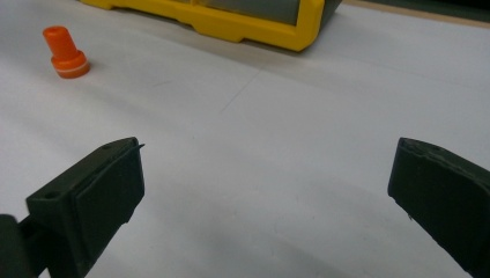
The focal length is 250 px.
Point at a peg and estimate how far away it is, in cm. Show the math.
Position in the image: (65, 52)
Edge pixels: (51, 60), (74, 44)
Apparent span = √((74 − 51)² + (60 − 44)²) = 28 px
True span ≈ 2.4 cm
Distance from the camera = focal length × true span ÷ apparent span = 250 × 2.4 ÷ 28 = 21.4 cm
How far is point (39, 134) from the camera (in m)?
0.169
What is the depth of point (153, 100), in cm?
19.8
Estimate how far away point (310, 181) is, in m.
0.148
